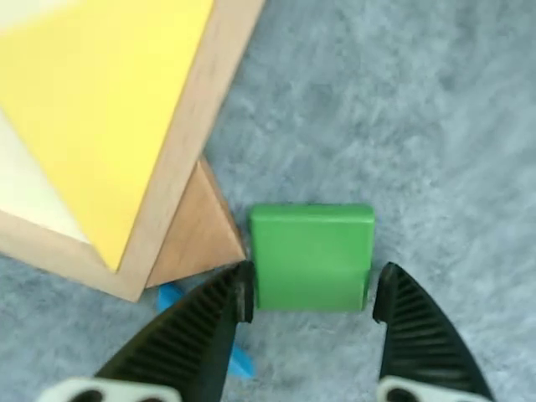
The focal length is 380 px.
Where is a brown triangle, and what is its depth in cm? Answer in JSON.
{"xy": [197, 235], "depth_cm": 11.1}
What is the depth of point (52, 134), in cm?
9.8
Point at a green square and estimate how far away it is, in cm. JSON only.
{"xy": [311, 256], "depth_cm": 11.2}
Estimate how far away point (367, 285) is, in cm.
11.8
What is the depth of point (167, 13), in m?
0.084
